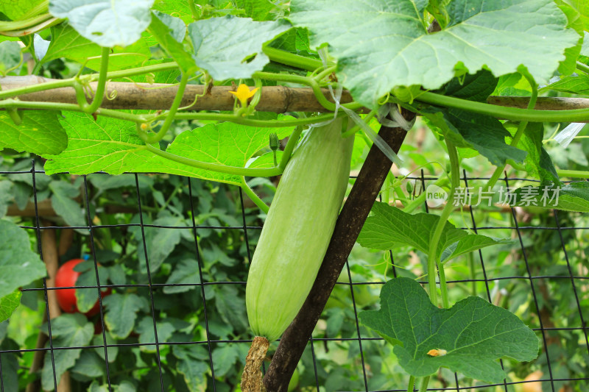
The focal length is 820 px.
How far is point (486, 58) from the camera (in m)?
0.827
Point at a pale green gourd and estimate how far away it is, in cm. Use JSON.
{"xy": [297, 229], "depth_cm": 96.3}
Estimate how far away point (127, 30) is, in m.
0.769
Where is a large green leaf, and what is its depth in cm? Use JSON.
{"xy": [133, 154], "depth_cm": 107.2}
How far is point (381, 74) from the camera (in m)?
0.808
